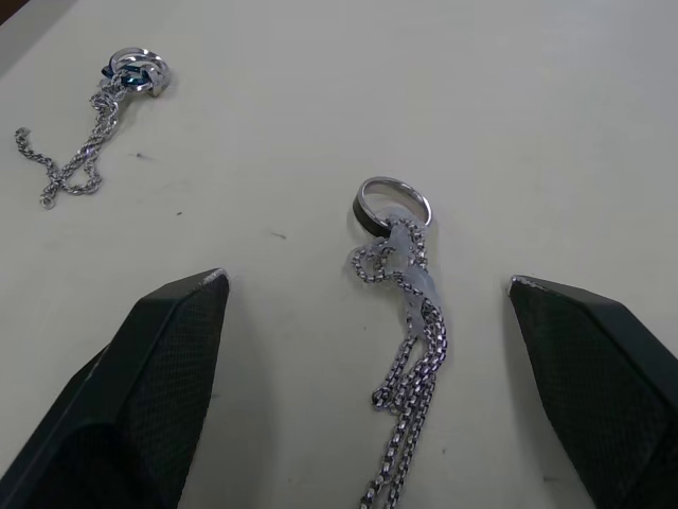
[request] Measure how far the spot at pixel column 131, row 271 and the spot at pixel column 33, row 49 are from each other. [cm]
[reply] 13.0 centimeters
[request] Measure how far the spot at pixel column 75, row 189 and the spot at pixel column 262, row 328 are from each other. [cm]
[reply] 7.2 centimeters
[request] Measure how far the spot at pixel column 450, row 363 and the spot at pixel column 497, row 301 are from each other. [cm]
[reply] 2.1 centimeters
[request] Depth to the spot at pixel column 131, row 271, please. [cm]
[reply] 10.3 centimeters
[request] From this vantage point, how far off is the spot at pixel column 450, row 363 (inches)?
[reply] 3.6 inches
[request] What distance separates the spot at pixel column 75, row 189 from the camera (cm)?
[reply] 11.8 centimeters
